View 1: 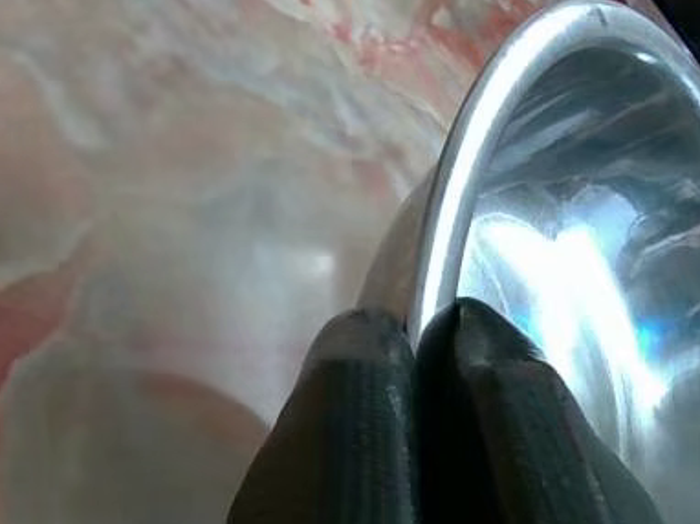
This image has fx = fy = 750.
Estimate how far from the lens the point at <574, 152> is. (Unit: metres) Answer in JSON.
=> {"estimate_m": 0.179}
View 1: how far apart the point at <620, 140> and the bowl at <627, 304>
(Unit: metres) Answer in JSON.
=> {"estimate_m": 0.052}
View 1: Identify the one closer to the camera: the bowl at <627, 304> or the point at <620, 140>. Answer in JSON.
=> {"estimate": "point at <620, 140>"}
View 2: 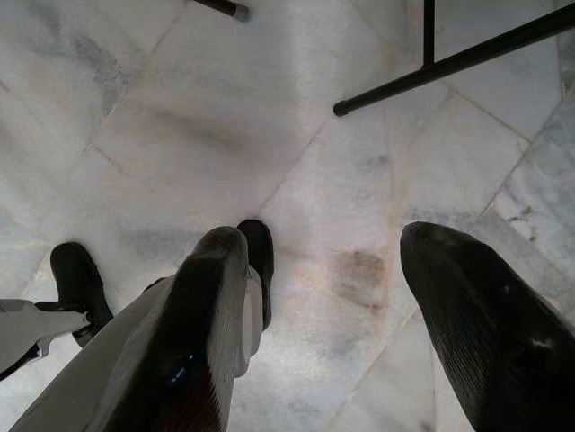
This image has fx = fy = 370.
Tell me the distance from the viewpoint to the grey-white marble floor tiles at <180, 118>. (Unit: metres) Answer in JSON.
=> {"estimate_m": 0.643}
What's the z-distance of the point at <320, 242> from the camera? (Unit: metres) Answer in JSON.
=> {"estimate_m": 0.645}
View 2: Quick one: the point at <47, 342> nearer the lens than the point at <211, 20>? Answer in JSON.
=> {"estimate": true}
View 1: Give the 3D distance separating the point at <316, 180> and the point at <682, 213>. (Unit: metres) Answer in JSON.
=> {"estimate_m": 0.121}
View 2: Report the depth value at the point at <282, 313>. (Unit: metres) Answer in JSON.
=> {"estimate_m": 0.652}
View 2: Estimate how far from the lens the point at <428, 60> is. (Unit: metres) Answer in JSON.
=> {"estimate_m": 0.474}
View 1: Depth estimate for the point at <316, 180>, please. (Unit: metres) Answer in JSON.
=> {"estimate_m": 0.262}
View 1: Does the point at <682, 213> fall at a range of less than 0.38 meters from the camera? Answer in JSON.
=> {"estimate": true}
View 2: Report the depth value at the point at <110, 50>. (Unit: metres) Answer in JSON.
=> {"estimate_m": 0.643}
